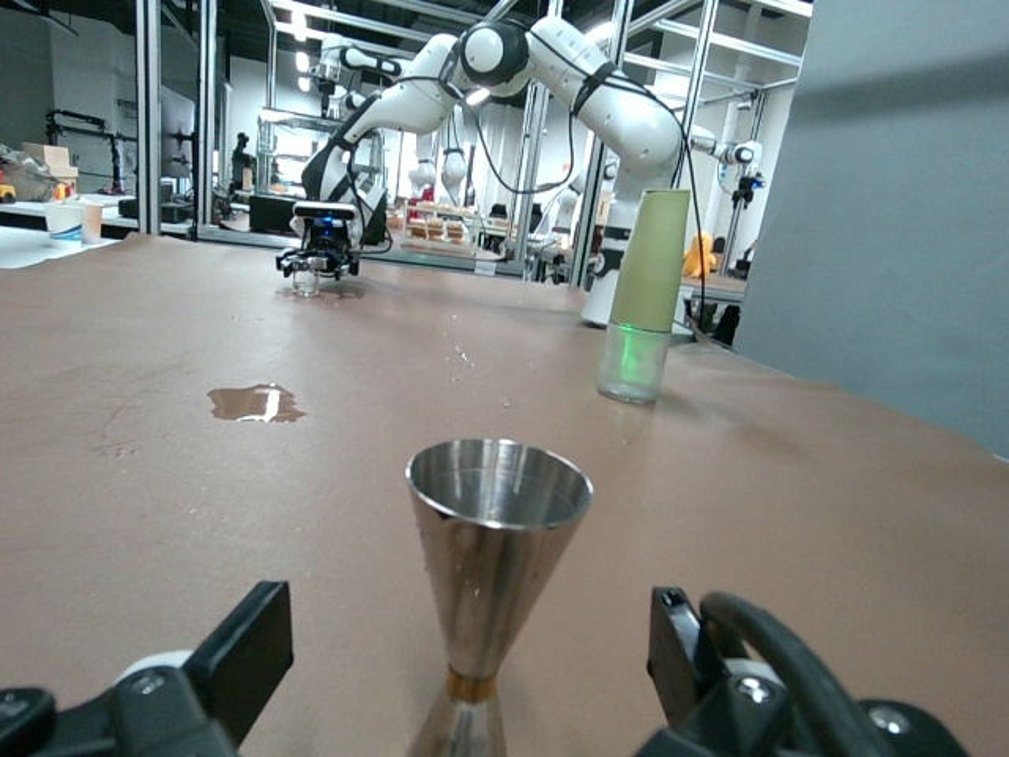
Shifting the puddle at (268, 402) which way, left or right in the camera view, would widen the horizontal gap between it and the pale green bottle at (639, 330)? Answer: Left.
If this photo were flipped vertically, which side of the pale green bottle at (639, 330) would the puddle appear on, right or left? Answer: Left.
